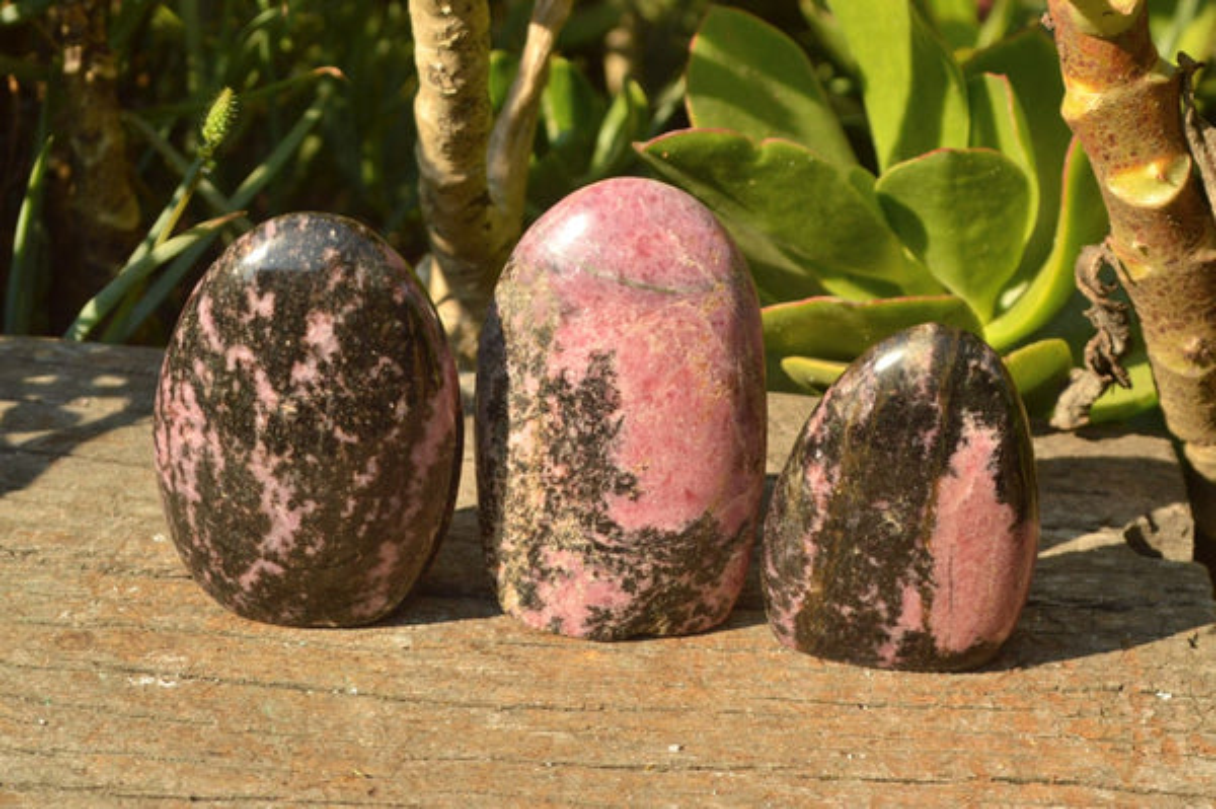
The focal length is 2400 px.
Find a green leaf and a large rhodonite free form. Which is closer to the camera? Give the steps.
Green leaf: at (791, 215), depth ≈ 69.7 cm
Large rhodonite free form: at (623, 418), depth ≈ 57.5 cm
Comparison: 57.5 < 69.7
Closer to the camera: large rhodonite free form
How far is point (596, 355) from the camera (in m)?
0.573
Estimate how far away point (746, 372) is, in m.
0.582
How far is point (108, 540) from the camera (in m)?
0.636
